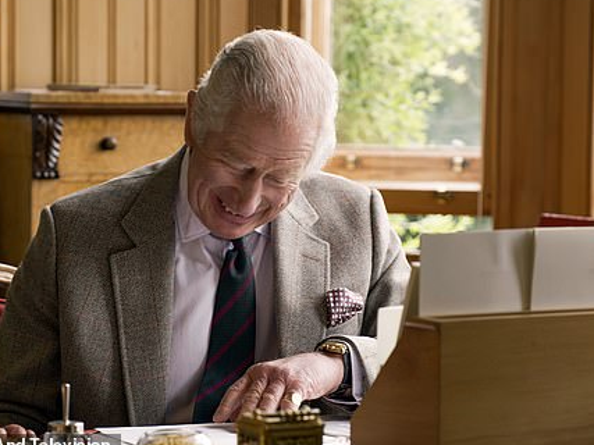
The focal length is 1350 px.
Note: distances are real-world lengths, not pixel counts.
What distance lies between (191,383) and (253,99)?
0.51m

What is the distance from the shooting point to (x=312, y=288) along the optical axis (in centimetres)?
241

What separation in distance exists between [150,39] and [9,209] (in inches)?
31.5

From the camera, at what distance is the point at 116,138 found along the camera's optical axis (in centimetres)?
390

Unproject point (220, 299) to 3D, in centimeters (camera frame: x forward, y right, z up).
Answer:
(236, -13, -14)

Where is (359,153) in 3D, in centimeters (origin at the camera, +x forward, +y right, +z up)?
(433, 20, 22)

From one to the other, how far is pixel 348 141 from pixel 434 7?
20.2 inches

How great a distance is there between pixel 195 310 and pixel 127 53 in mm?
2175

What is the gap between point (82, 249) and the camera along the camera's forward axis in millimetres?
2320

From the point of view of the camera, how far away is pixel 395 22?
4.26 meters

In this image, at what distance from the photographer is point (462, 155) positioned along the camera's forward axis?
419cm

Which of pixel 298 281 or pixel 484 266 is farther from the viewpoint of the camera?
pixel 298 281

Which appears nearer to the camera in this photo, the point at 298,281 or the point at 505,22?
the point at 298,281

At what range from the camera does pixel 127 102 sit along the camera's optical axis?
12.7 feet

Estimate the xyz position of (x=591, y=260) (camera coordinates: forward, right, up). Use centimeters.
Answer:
(165, 36, -5)

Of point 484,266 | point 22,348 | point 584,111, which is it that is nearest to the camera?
point 484,266

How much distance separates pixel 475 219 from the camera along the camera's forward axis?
414cm

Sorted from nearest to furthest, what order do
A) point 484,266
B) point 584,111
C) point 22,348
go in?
point 484,266 → point 22,348 → point 584,111

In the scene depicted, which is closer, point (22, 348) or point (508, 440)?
point (508, 440)

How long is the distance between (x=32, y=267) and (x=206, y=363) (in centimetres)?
34

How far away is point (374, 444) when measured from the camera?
1.66 metres

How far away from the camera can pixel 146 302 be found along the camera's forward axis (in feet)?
7.54

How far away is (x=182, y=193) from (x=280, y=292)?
253 millimetres
